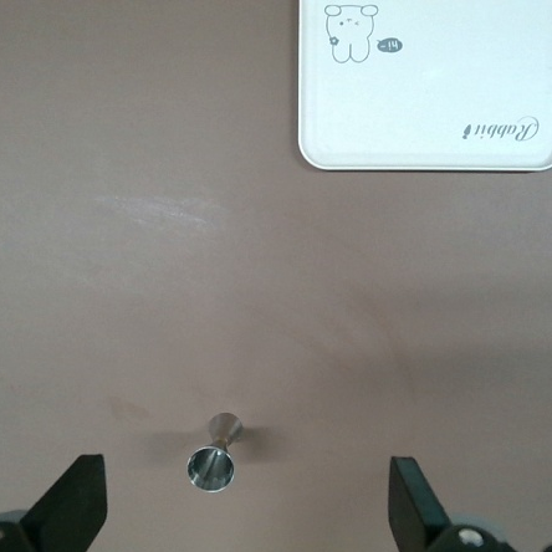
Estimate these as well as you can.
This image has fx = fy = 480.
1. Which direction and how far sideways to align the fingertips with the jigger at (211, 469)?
For the jigger at (211, 469): 0.057 m to the left.
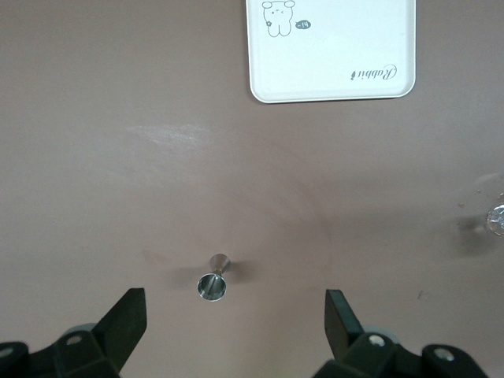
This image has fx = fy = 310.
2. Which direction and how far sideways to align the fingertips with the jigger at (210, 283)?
For the jigger at (210, 283): 0.064 m to the left.
